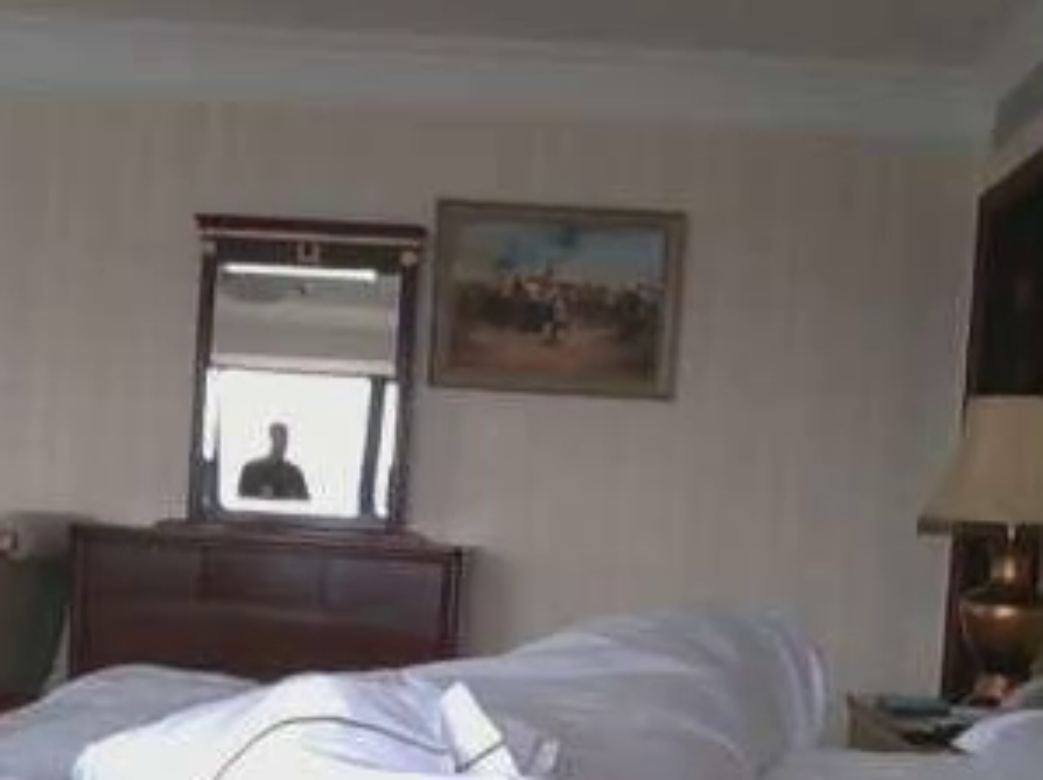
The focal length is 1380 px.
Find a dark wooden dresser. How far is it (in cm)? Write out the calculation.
Position in the image: (194, 596)
Edges: (76, 597), (461, 604)
Size in the image = sqrt((461 - 76)^2 + (604 - 597)^2) = 385 px
True size: about 114.0 cm
Distance from the camera = focal length * true size / size in the image = 1380 * 114.0 / 385 = 408.6 cm
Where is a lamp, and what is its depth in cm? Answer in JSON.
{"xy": [1020, 480], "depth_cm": 308.1}
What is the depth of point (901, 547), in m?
4.50
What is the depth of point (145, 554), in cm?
405.7
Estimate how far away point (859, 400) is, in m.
4.48
